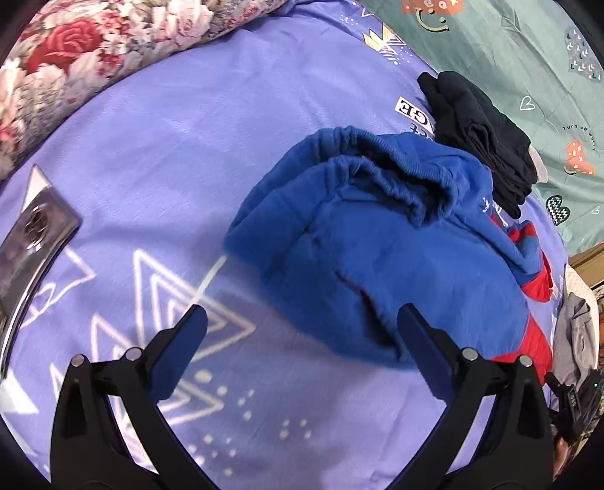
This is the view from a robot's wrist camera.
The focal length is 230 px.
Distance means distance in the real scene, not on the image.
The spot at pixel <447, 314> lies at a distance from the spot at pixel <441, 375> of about 13.0 cm.
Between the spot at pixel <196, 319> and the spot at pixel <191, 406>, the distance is 5.7 cm.
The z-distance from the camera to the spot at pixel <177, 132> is 15.9 cm.
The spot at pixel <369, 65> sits 27.5 cm from the camera.
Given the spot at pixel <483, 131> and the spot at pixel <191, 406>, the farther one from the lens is the spot at pixel <483, 131>.
